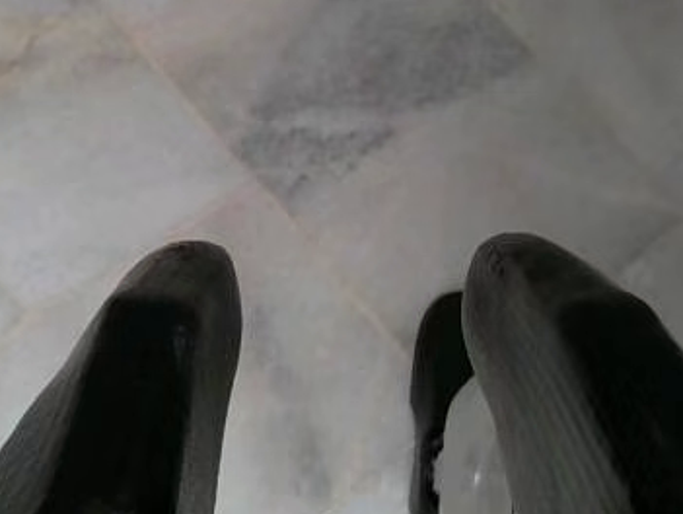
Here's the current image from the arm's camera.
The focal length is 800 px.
Q: I'd like the distance from the camera to the surface at (6, 337).
A: Roughly 0.692 m.
Q: depth from camera for the surface at (512, 417)
A: Roughly 0.089 m.
Q: For this image, is the surface at (310, 279) less than 0.3 m away from the camera?
A: Nope.
Q: Does the surface at (395, 84) or the surface at (22, 433) sit farther from the camera?
A: The surface at (395, 84).
Q: Depth estimate for the surface at (92, 61), please.
A: Roughly 0.706 m.
